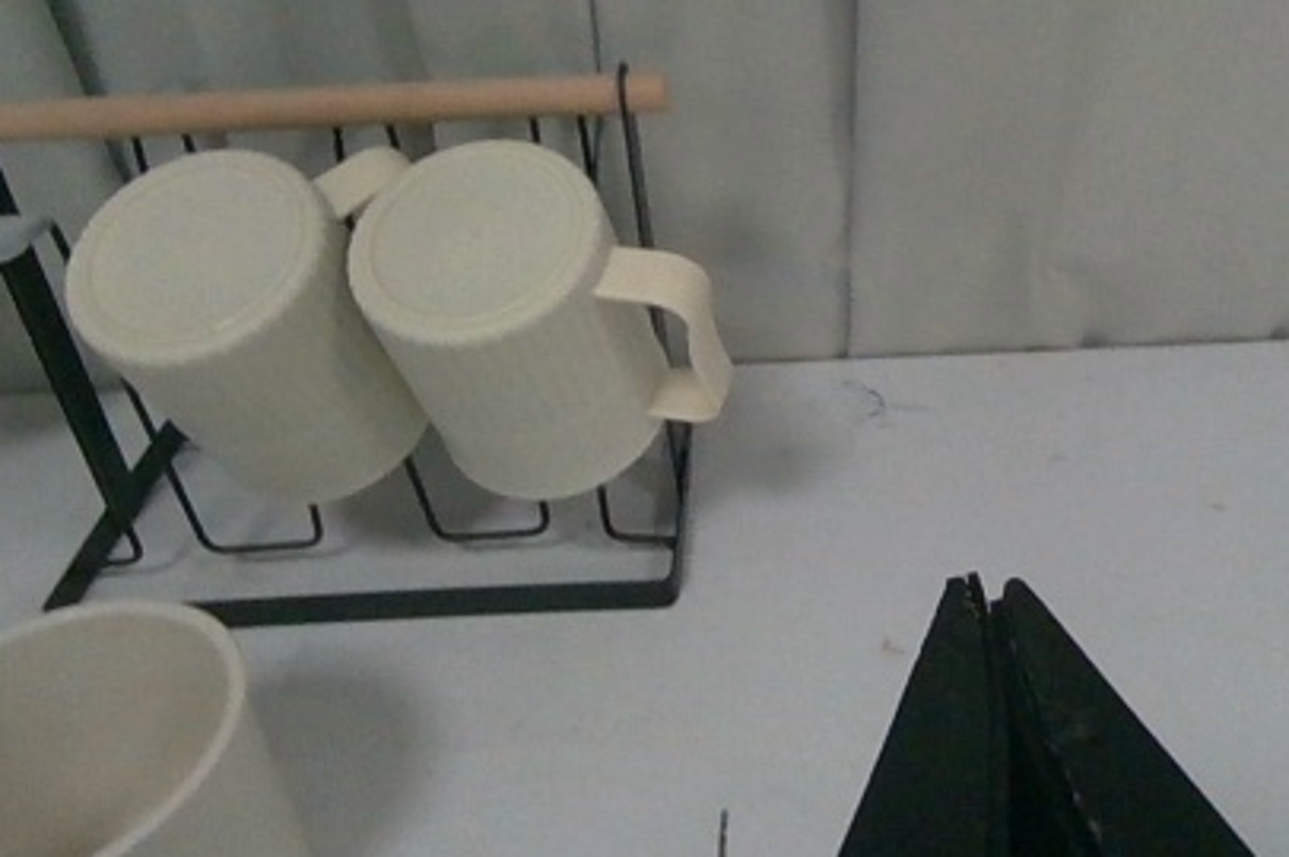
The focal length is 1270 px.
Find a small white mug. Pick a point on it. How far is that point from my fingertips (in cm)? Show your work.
Where the fingertips would meet: at (933, 603), depth ≈ 10.0 cm
Small white mug: at (207, 290), depth ≈ 35.5 cm
Ahead = object depth - fingertip depth = 35.5 - 10.0 = 25.5 cm
Right of the fingertips ≈ -18.5 cm
Down from the fingertips ≈ -3.1 cm
Straight-line distance = √(ahead² + right² + down²) = √(25.5² + (-18.5)² + (-3.1)²) = 31.7 cm
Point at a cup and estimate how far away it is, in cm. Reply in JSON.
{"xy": [74, 814], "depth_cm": 36.3}
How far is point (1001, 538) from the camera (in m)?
0.49
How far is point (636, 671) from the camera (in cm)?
43.4
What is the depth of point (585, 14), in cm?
45.3
